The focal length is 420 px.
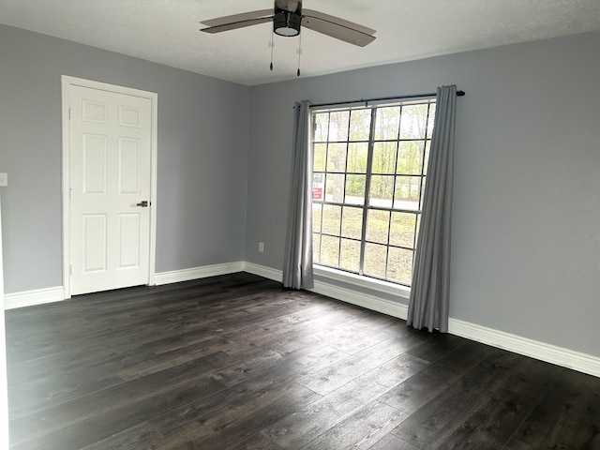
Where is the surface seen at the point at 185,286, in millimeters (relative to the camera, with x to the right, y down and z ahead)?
(-1366, 730, 5008)

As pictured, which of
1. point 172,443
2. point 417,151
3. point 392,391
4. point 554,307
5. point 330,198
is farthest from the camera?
point 330,198

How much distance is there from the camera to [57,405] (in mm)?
2426

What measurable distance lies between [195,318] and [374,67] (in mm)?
3068

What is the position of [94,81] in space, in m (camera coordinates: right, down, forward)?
(-2.07, -1.45, 4.24)

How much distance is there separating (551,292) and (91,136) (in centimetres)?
447

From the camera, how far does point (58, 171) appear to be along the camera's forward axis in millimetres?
4094

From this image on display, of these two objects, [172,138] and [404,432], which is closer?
[404,432]

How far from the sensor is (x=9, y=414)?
2.32m

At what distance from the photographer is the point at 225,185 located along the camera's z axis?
5.59 meters

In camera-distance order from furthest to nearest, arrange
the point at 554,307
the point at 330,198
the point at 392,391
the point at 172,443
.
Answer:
the point at 330,198 > the point at 554,307 > the point at 392,391 > the point at 172,443

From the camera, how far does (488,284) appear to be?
3.68m

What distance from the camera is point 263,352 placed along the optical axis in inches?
128

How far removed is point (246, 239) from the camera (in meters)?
5.91

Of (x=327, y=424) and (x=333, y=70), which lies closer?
(x=327, y=424)

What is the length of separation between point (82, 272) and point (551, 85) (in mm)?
4652

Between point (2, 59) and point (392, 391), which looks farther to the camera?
point (2, 59)

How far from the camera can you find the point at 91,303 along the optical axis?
4188mm

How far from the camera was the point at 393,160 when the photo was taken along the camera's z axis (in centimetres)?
430

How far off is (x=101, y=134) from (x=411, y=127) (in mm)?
3156

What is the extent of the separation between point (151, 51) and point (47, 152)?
1.41 metres

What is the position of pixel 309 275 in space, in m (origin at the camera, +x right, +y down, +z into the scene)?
(0.12, 0.59, 4.98)

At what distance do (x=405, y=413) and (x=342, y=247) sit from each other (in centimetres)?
249
